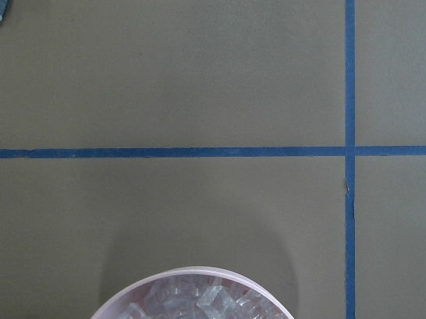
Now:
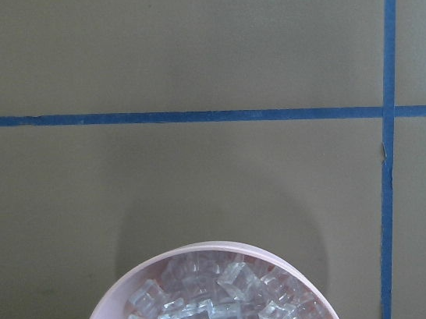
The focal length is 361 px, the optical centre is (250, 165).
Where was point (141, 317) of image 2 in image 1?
out of view
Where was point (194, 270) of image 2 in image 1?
[175, 293]
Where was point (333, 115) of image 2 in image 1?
[302, 153]
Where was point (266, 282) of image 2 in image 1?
[241, 304]
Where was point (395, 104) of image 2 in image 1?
[356, 145]
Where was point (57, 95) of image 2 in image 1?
[51, 131]
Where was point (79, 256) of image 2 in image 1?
[65, 281]
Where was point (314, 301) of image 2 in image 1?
out of view
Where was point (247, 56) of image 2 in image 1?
[227, 100]
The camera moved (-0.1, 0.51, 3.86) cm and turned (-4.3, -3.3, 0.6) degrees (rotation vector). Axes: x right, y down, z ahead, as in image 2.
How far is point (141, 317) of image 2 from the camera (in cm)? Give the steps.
Match in image 1: out of view, so can't triangulate
Estimated depth ≈ 31.1 cm
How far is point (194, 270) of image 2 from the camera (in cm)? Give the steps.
Match in image 1: (175, 293)
Lens distortion: small
With the camera's turn undone = (175, 293) rotated by (4.3, 3.3, -0.6) degrees = (199, 263)
Parallax in y = 263 - 270 = -7 px, too small to triangulate
Estimated depth ≈ 29.2 cm
